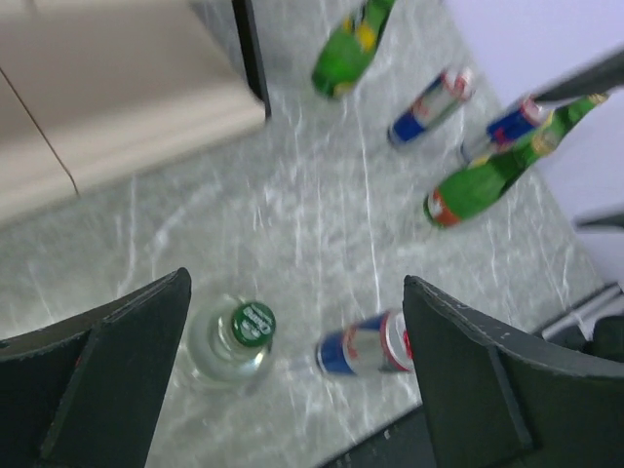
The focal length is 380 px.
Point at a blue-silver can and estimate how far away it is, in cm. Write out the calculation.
Position in the image: (366, 344)
Edges: (357, 323), (368, 374)
Size in the image = √((368 - 357)² + (374 - 323)²) = 52 px
Physical size ≈ 4.5 cm
Depth = focal length × physical size / size in the image = 380 × 4.5 / 52 = 32.9 cm
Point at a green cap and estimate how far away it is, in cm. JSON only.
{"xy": [254, 324], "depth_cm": 22.2}
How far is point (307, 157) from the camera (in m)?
0.51
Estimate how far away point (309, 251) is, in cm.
45.6
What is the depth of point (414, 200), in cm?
56.4
